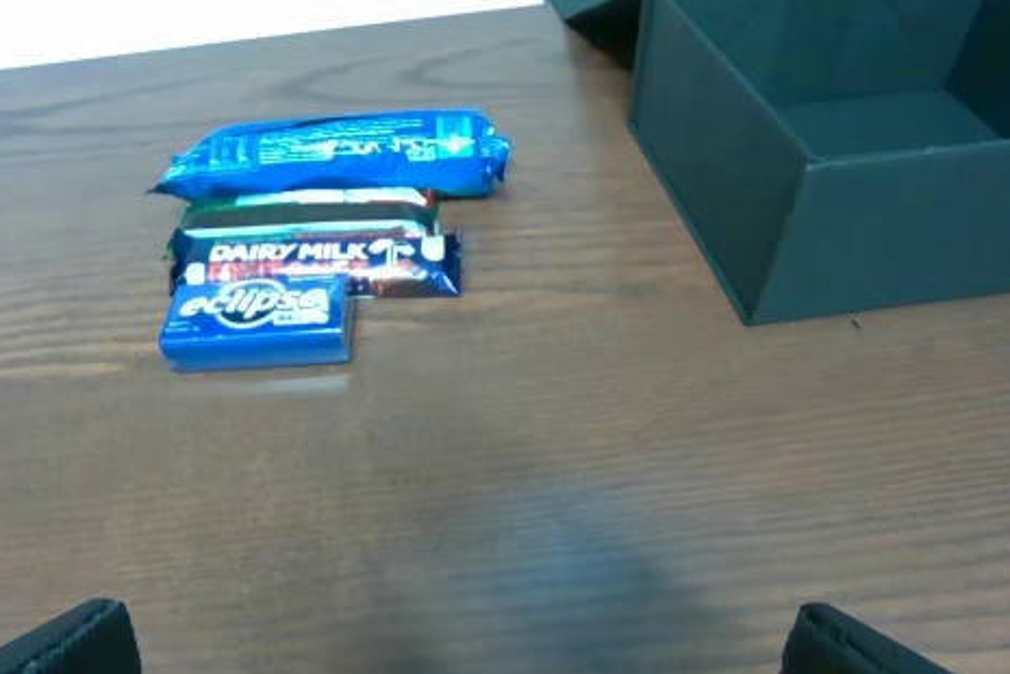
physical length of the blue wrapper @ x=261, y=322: 8 centimeters
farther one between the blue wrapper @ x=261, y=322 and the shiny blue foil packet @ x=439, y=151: the shiny blue foil packet
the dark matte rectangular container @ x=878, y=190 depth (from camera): 26 centimeters
